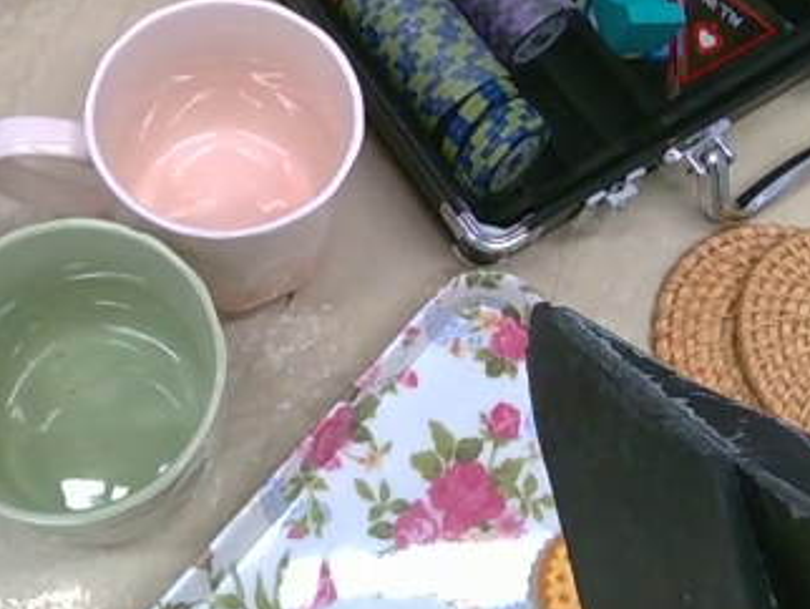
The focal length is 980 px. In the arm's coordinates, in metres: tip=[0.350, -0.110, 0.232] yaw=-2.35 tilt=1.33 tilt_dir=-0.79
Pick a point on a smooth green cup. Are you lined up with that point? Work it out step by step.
Smooth green cup: at (84, 396)
Spot straight below the gripper: (241, 520)
Error right in the picture ~ -0.056 m
Error up in the picture ~ 0.043 m
Picture right, in the arm's axes = (cos(yaw), sin(yaw)) = (cos(-2.35), sin(-2.35)) = (-0.703, -0.711)
Picture up, in the arm's axes = (-sin(yaw), cos(yaw)) = (0.711, -0.703)
Move = error right * picture right + error up * picture up = -0.056 * (-0.703, -0.711) + 0.043 * (0.711, -0.703) = (0.070, 0.010) m
Target = tip + move = (0.350, -0.110) + (0.070, 0.010) = (0.420, -0.100) m
Distance to move = sqrt(0.070**2 + 0.010**2) = 0.071 m
Lined up (within 0.02 m)? 0.071 >= 0.02, so no
